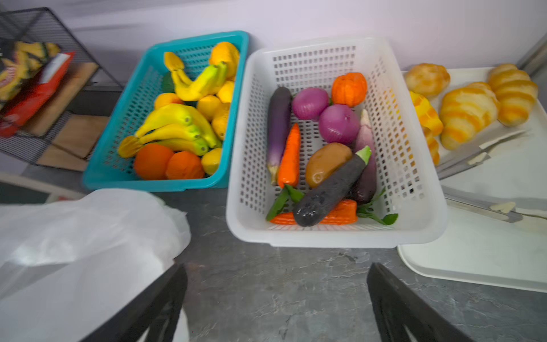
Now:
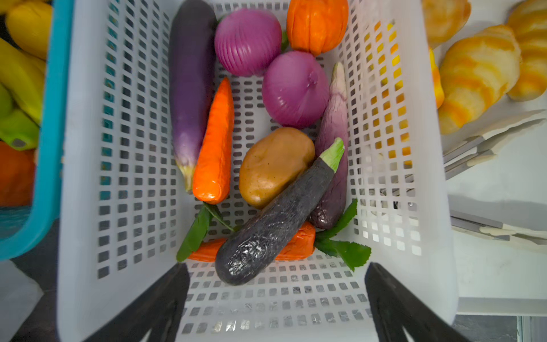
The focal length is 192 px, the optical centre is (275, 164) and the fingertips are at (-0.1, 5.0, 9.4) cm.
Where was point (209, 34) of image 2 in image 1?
[288, 102]
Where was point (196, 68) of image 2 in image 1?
[281, 117]
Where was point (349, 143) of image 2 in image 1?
[376, 154]
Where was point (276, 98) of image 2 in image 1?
[326, 127]
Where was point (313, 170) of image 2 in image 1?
[351, 160]
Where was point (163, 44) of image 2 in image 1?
[265, 108]
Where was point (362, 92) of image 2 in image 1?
[381, 126]
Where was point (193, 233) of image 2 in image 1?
[276, 204]
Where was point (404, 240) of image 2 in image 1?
[416, 208]
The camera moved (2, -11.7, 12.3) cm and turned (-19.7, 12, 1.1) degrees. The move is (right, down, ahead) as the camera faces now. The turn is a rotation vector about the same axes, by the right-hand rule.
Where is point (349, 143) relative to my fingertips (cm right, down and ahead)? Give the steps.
Match in image 1: (376, 154)
Lens distortion: small
With the camera's turn undone = (376, 154) rotated by (19.7, -12, -1.1) degrees = (334, 86)
Disparity in y = 86 - 143 = -57 px
Pixels from centre = 86 - 164 = -78 px
Depth = (focal length × move down - pixels from centre × move ahead) / disparity = (192 × (-11.7) - (-78) × 12.3) / (-57) = (-2246.4 - (-959.4)) / (-57) = -1287 / (-57) = 22.6 cm
Right of the camera ≈ 8.8 cm
Down from the camera ≈ -2.3 cm
From the fingertips = (right, down, depth) - fingertips = (8.8, -2.3, 22.6) - (-0.1, 5.0, 9.4) = (8.9, -7.3, 13.2) cm
Is that point where the fingertips would close? no
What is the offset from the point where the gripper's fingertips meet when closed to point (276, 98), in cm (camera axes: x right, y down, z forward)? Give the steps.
Match in image 1: (326, 127)
Lens distortion: small
With the camera's turn undone = (326, 127) rotated by (19.7, -12, -1.1) degrees = (287, 52)
Disparity in y = 52 - 98 = -46 px
Pixels from centre = 52 - 164 = -112 px
Depth = (focal length × move down - pixels from centre × move ahead) / disparity = (192 × (-11.7) - (-112) × 12.3) / (-46) = (-2246.4 - (-1377.6)) / (-46) = -868.8 / (-46) = 18.9 cm
Right of the camera ≈ 0.1 cm
Down from the camera ≈ -6.0 cm
From the fingertips = (right, down, depth) - fingertips = (0.1, -6.0, 18.9) - (-0.1, 5.0, 9.4) = (0.2, -11.0, 9.5) cm
Is that point where the fingertips would close? no
